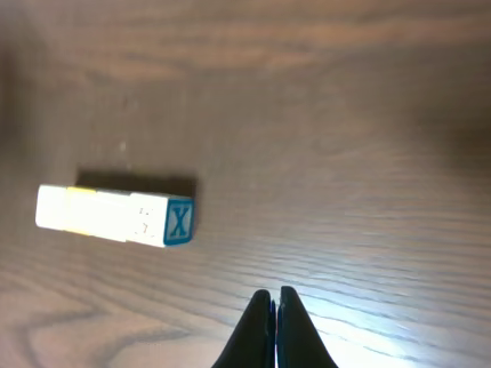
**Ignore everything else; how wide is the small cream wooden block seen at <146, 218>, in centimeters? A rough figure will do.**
Around 3 cm.

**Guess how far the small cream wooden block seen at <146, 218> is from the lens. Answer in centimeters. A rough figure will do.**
Around 23 cm.

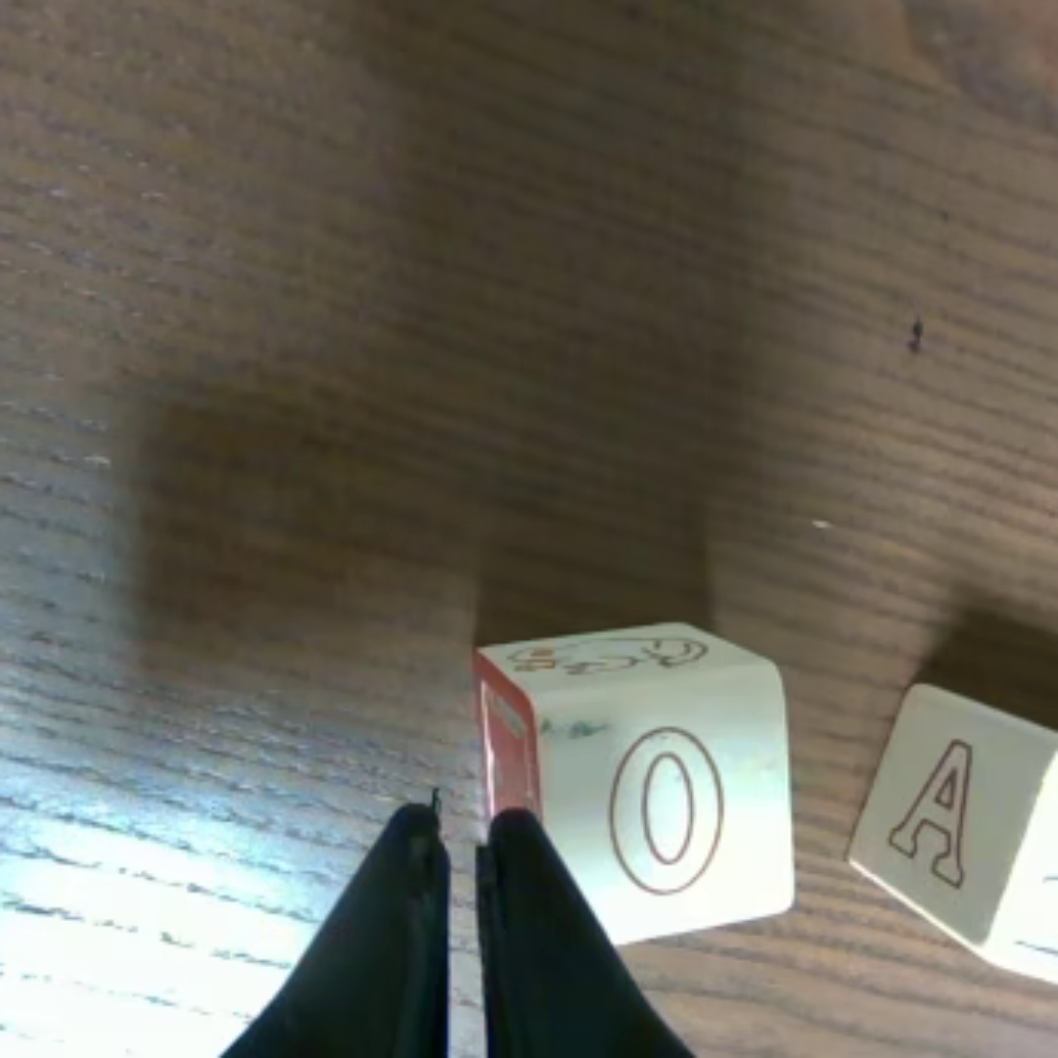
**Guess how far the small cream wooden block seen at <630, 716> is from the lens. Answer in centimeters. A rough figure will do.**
Around 11 cm.

